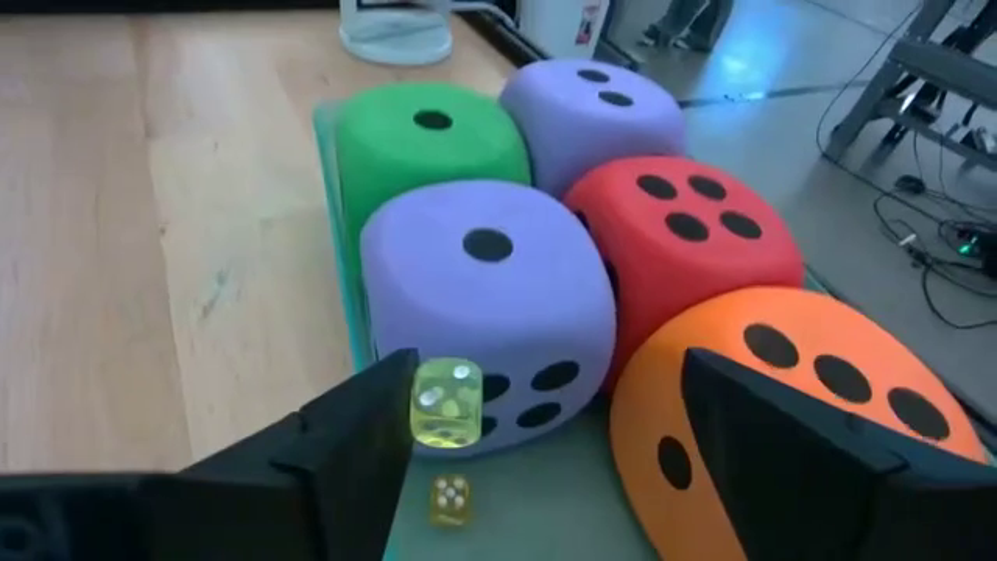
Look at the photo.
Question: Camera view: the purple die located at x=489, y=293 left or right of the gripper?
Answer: Left, as far as I can tell.

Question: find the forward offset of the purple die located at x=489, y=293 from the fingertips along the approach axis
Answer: 50 millimetres or so.

